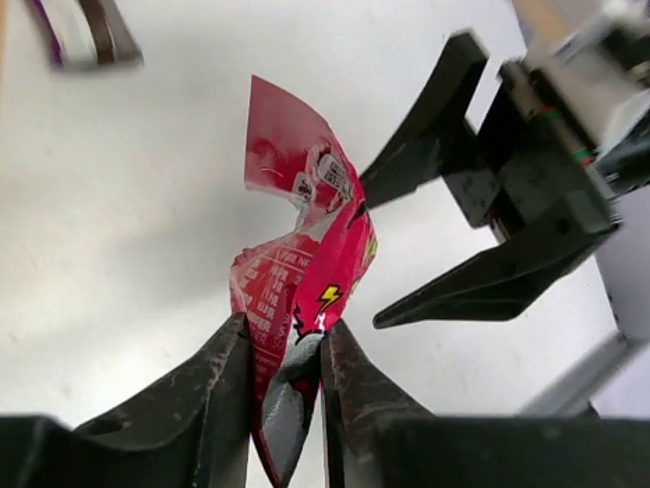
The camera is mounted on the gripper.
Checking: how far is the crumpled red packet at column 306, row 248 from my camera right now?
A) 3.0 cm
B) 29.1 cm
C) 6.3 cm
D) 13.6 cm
D
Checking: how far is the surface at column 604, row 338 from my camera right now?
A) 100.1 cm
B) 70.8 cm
B
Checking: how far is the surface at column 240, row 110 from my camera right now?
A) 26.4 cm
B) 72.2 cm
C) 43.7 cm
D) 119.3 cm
C
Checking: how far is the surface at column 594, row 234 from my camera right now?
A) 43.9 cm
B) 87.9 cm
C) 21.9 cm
C
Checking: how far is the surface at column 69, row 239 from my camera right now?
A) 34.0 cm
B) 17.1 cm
A
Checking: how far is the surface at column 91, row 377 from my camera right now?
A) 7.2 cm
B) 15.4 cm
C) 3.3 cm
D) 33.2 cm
D
